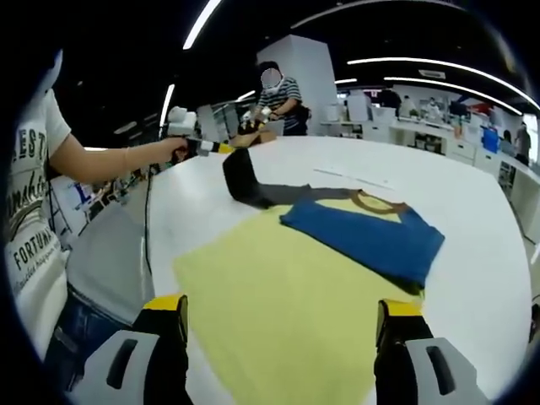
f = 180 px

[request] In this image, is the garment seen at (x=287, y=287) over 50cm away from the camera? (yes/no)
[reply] no
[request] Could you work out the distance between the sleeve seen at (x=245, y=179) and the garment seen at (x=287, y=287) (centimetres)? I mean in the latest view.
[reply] 32.7
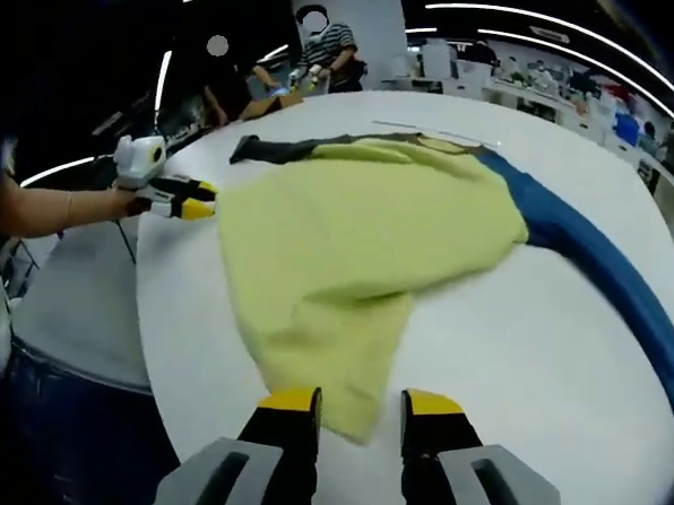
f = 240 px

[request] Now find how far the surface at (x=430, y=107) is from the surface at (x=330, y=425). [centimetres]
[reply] 77.3
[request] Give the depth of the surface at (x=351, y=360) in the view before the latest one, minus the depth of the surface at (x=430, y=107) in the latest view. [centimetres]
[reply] -46.0
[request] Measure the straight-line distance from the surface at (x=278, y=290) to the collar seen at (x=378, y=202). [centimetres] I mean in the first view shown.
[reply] 28.3
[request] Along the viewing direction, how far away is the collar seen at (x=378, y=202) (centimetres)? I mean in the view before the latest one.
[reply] 35.0
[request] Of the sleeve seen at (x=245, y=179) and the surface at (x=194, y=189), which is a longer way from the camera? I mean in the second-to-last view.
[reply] surface at (x=194, y=189)
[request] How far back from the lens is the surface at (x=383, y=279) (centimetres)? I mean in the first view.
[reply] 20.4
